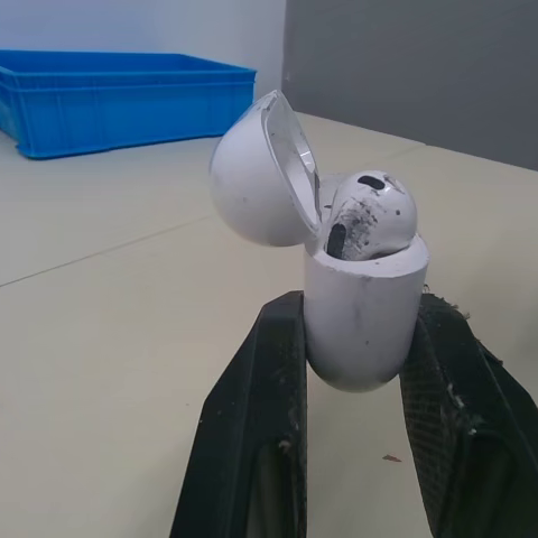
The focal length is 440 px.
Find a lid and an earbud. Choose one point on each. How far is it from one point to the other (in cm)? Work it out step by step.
Lid: at (263, 168), depth ≈ 6.5 cm
Earbud: at (373, 218), depth ≈ 6.7 cm
Offset across the image ≈ 1.8 cm
Depth offset = 6.7 - 6.5 = 0.2 cm
Total distance = sqrt(offset across the image^2 + depth offset^2) = sqrt(1.8^2 + 0.2^2) = 1.8 cm
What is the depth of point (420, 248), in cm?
7.1
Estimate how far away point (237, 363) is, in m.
0.067
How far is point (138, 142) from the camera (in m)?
0.498
